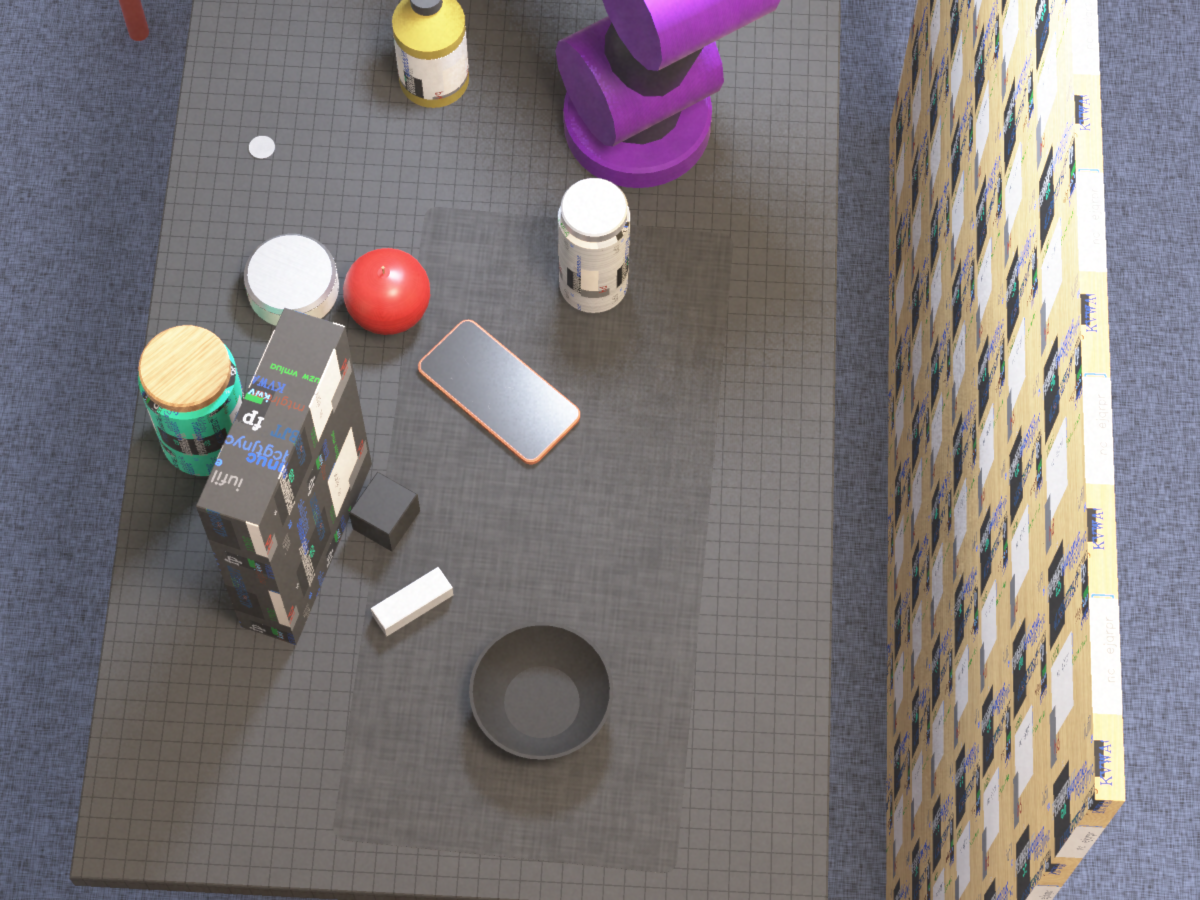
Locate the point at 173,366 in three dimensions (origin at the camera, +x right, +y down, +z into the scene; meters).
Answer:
(-0.363, -0.071, 2.100)

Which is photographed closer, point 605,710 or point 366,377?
point 605,710

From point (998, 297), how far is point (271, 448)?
2.323 ft

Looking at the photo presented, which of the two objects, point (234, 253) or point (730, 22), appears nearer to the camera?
point (730, 22)

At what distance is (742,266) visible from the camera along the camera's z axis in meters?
2.311

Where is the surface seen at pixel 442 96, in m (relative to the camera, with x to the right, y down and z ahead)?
(-0.151, -0.339, 2.363)

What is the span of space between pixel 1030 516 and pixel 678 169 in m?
0.535

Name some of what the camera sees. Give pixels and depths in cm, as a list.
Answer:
- jar [593,245]: 216.9 cm
- box [287,476]: 194.3 cm

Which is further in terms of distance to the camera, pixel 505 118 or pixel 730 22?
pixel 505 118

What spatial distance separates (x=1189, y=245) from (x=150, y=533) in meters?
1.640

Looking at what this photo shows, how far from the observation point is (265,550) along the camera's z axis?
1.949 meters

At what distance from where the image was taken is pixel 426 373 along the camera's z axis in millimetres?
2255

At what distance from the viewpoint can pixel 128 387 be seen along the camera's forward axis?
318.4cm

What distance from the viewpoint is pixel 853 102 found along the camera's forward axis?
11.040 ft

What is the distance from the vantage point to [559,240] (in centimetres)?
220.6

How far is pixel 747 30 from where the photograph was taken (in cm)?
241.7

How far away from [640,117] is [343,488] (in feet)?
1.430

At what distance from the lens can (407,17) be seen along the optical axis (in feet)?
7.486
